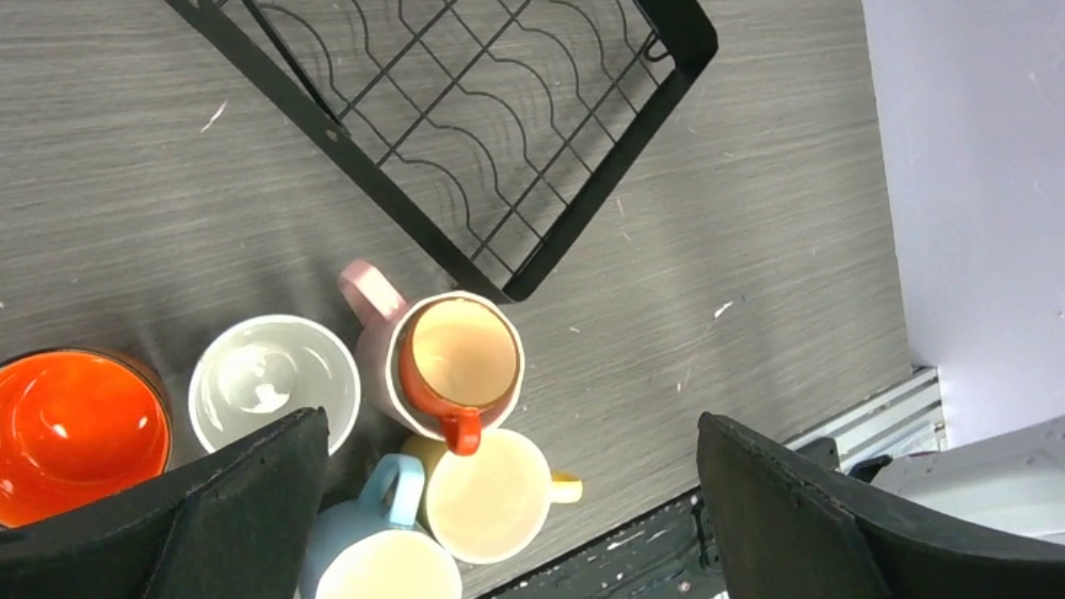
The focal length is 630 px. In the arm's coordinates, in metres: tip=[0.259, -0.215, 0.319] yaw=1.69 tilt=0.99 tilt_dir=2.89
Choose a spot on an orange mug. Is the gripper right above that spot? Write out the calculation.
Orange mug: pixel (61, 419)
Spot straight below the gripper: (325, 387)
Offset right in the picture ~ -0.126 m
Offset up in the picture ~ -0.018 m
Picture right, in the arm's axes = (cos(yaw), sin(yaw)) = (cos(1.69), sin(1.69)) = (-0.119, 0.993)
Picture up, in the arm's axes = (-sin(yaw), cos(yaw)) = (-0.993, -0.119)
Move = offset right * picture right + offset up * picture up = -0.126 * (-0.119, 0.993) + (-0.018) * (-0.993, -0.119) = (0.033, -0.123) m
Goal = tip + move = (0.259, -0.215) + (0.033, -0.123) = (0.292, -0.338) m
Length of the move = sqrt(0.033**2 + (-0.123)**2) = 0.127 m
Lined up (within 0.02 m)? 0.127 >= 0.02, so no
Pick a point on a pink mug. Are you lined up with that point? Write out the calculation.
Pink mug: pixel (387, 314)
Spot straight below the gripper: (325, 387)
Offset right in the picture ~ 0.032 m
Offset up in the picture ~ 0.039 m
Picture right, in the arm's axes = (cos(yaw), sin(yaw)) = (cos(1.69), sin(1.69)) = (-0.119, 0.993)
Picture up, in the arm's axes = (-sin(yaw), cos(yaw)) = (-0.993, -0.119)
Move = offset right * picture right + offset up * picture up = 0.032 * (-0.119, 0.993) + 0.039 * (-0.993, -0.119) = (-0.043, 0.027) m
Goal = tip + move = (0.259, -0.215) + (-0.043, 0.027) = (0.216, -0.188) m
Length of the move = sqrt((-0.043)**2 + 0.027**2) = 0.051 m
Lined up (within 0.02 m)? 0.051 >= 0.02, so no
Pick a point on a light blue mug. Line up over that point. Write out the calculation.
Light blue mug: pixel (378, 576)
Spot straight below the gripper: (325, 387)
Offset right in the picture ~ 0.026 m
Offset up in the picture ~ -0.102 m
Picture right, in the arm's axes = (cos(yaw), sin(yaw)) = (cos(1.69), sin(1.69)) = (-0.119, 0.993)
Picture up, in the arm's axes = (-sin(yaw), cos(yaw)) = (-0.993, -0.119)
Move = offset right * picture right + offset up * picture up = 0.026 * (-0.119, 0.993) + (-0.102) * (-0.993, -0.119) = (0.098, 0.038) m
Goal = tip + move = (0.259, -0.215) + (0.098, 0.038) = (0.357, -0.177) m
Length of the move = sqrt(0.098**2 + 0.038**2) = 0.105 m
Lined up before moving (within 0.02 m)? 0.105 >= 0.02, so no
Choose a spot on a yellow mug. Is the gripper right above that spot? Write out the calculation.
Yellow mug: pixel (493, 489)
Spot straight below the gripper: (325, 387)
Offset right in the picture ~ 0.098 m
Offset up in the picture ~ -0.063 m
Picture right, in the arm's axes = (cos(yaw), sin(yaw)) = (cos(1.69), sin(1.69)) = (-0.119, 0.993)
Picture up, in the arm's axes = (-sin(yaw), cos(yaw)) = (-0.993, -0.119)
Move = offset right * picture right + offset up * picture up = 0.098 * (-0.119, 0.993) + (-0.063) * (-0.993, -0.119) = (0.051, 0.105) m
Goal = tip + move = (0.259, -0.215) + (0.051, 0.105) = (0.310, -0.110) m
Length of the move = sqrt(0.051**2 + 0.105**2) = 0.117 m
Lined up (within 0.02 m)? 0.117 >= 0.02, so no
